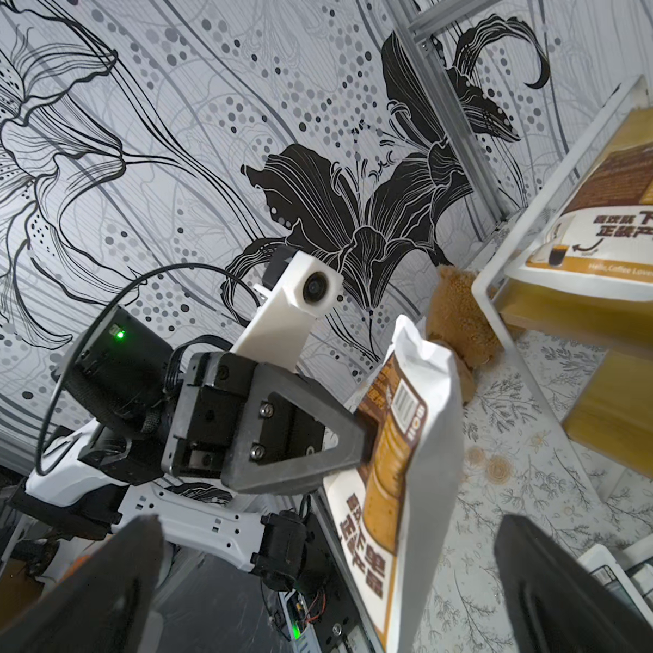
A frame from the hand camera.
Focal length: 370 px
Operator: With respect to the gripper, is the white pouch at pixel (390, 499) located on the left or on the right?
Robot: To grasp the white pouch at pixel (390, 499), the jaws have to slide right.
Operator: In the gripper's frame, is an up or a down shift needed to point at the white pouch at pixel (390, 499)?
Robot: For pointing at the white pouch at pixel (390, 499), the required vertical shift in the gripper frame is down.
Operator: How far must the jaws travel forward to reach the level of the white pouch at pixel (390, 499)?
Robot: Along where the gripper points, the separation between its tips and the white pouch at pixel (390, 499) is 3 centimeters.
